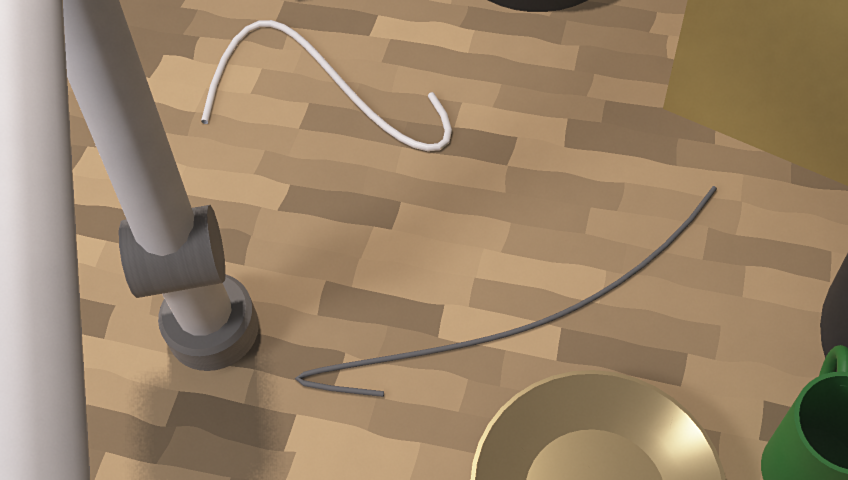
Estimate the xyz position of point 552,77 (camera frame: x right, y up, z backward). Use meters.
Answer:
(0.117, 0.148, -0.949)

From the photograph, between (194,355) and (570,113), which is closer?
(194,355)

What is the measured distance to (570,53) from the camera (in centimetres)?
96.3

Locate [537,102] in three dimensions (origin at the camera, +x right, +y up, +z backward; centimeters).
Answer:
(10.2, 12.3, -93.5)

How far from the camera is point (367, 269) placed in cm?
85.5

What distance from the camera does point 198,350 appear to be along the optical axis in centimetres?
78.7

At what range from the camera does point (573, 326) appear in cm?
81.8

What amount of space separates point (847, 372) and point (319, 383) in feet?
1.237

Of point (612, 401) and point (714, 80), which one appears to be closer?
point (612, 401)

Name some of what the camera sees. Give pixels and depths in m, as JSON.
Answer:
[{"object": "mug", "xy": [816, 426], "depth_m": 0.758}]

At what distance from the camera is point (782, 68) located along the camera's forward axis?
31.90 inches

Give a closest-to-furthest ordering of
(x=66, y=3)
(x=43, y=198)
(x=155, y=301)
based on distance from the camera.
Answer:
(x=43, y=198) → (x=66, y=3) → (x=155, y=301)

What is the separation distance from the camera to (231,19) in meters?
1.007

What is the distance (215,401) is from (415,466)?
163 millimetres

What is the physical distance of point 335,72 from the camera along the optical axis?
95.8 cm

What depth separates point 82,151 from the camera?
3.063ft

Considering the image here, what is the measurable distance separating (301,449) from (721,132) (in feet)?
1.471

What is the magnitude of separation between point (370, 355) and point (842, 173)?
41.8 centimetres
